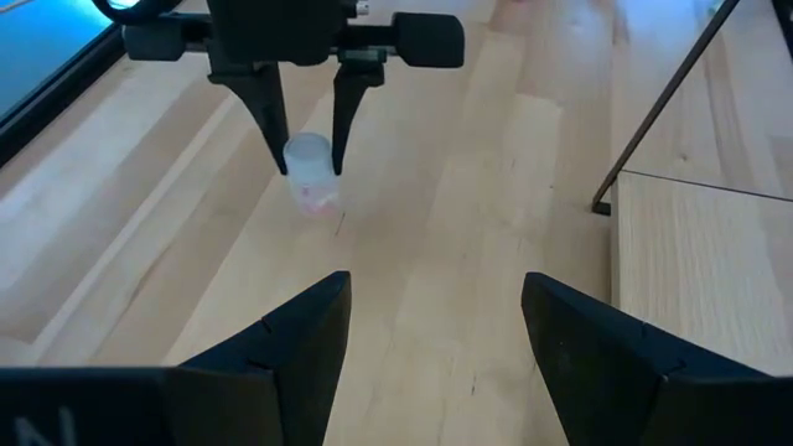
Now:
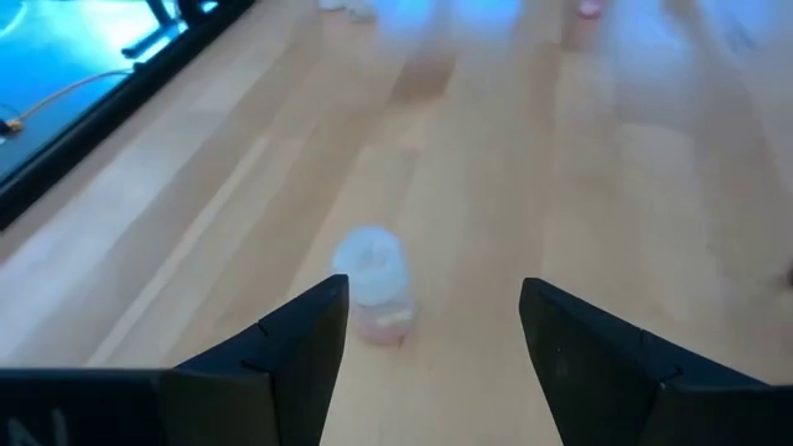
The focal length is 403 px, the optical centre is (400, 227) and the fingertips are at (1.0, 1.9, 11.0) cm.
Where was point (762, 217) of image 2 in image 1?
[589, 167]
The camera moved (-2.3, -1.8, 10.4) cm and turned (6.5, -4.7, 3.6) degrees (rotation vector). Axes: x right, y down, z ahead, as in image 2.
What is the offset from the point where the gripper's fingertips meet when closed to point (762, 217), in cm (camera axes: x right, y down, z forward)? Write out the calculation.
In image 1: (589, 167)
Lens distortion: small
Without the rotation = (589, 167) rotated by (-6.5, 4.7, -3.6) degrees = (625, 198)
Parallax in x = 625 - 762 = -137 px
Pixels from centre = 625 - 400 = 225 px
Depth = (focal length · move right - pixels from centre · move ahead) / parallax = (403 · (-2.3) - 225 · 10.4) / (-137) = (-926.9 - 2340) / (-137) = -3266.9 / (-137) = 23.8 cm
Right of the camera ≈ 21.7 cm
Down from the camera ≈ -0.6 cm
From the fingertips = (right, down, depth) - fingertips = (21.7, -0.6, 23.8) - (1.0, 1.9, 11.0) = (20.7, -2.5, 12.8) cm
Would closing now pinch that exact spot? no
